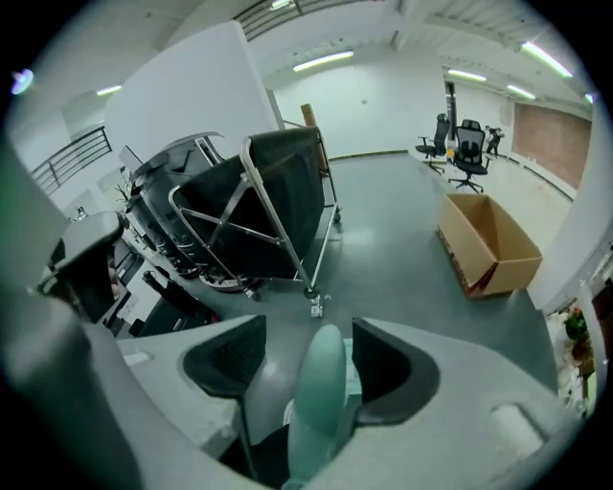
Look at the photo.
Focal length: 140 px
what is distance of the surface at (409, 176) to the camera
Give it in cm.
174.8 cm or so.
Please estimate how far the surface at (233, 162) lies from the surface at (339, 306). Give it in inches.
31.5 in or so.
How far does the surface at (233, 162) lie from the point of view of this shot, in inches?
Close to 13.7 in.
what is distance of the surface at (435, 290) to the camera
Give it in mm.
Around 637 mm.
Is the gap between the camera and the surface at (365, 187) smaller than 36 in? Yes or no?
No
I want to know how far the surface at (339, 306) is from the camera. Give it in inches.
Close to 29.8 in.
